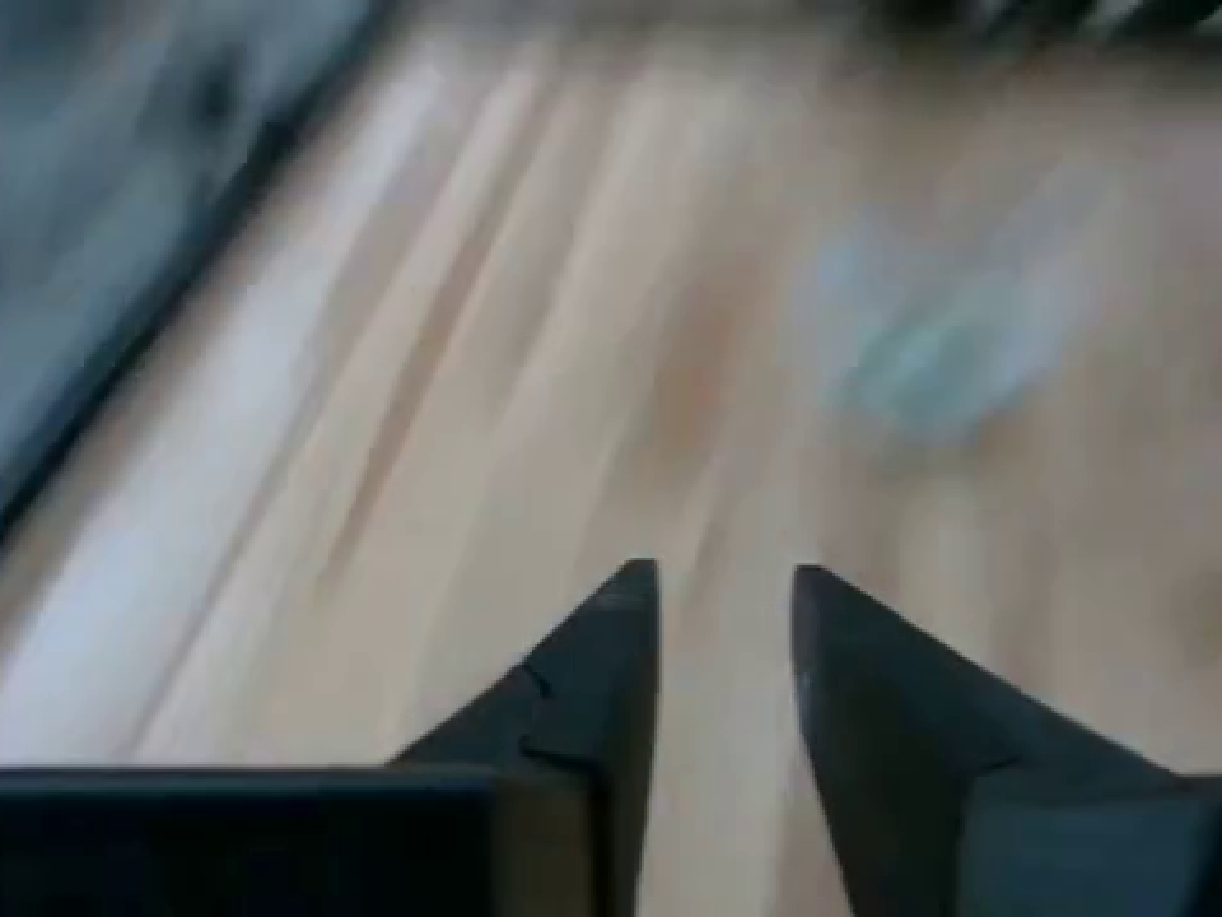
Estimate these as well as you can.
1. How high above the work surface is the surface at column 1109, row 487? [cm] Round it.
0 centimeters
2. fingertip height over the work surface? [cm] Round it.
18 centimeters
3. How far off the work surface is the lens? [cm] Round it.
29 centimeters
